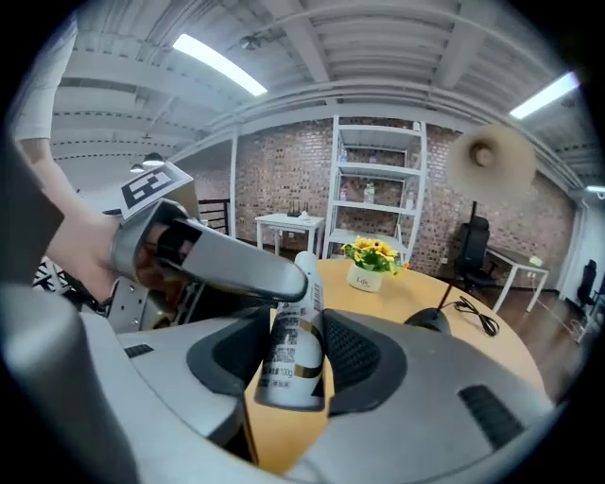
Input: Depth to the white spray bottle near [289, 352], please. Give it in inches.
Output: Roughly 3.0 inches.
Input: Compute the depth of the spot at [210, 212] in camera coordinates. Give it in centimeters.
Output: Roughly 261.7 centimeters.
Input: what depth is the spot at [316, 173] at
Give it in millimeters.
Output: Roughly 2205 millimeters.
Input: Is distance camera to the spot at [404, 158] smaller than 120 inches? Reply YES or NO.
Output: YES.
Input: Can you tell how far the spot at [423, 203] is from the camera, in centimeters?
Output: Roughly 166.4 centimeters.
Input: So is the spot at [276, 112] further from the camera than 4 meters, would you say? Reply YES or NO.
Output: NO.
